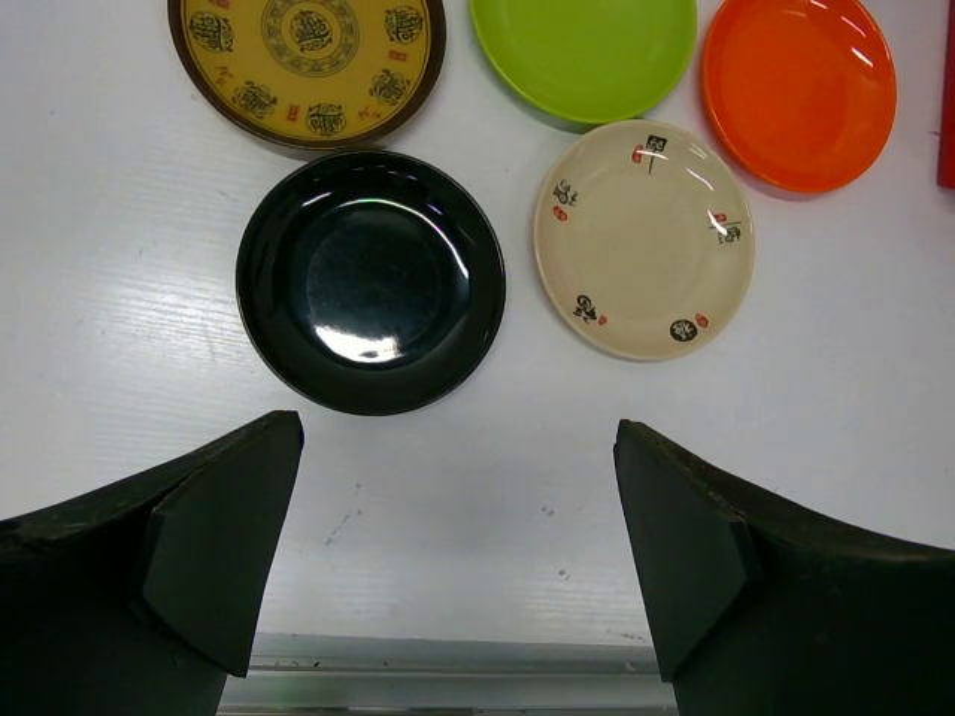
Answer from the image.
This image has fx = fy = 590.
<question>How far does the hand need to go straight ahead to be even with the brown-gold patterned plate at [306, 73]?</question>
<answer>26 centimetres</answer>
<question>What left-right shift would put the TCP in line with the black plate at [369, 275]?</question>
<answer>Left: 6 centimetres</answer>
<question>Distance between end-effector fingertips and the smooth lime green plate at [588, 60]?</question>
<answer>32 centimetres</answer>
<question>Could you tell me how far to the left or right the brown-gold patterned plate at [306, 73] is from the fingers?</question>
<answer>Left: 9 centimetres</answer>
<question>Looking down the gripper's axis, how far ahead of the tips is the black plate at [369, 275]?</question>
<answer>17 centimetres</answer>
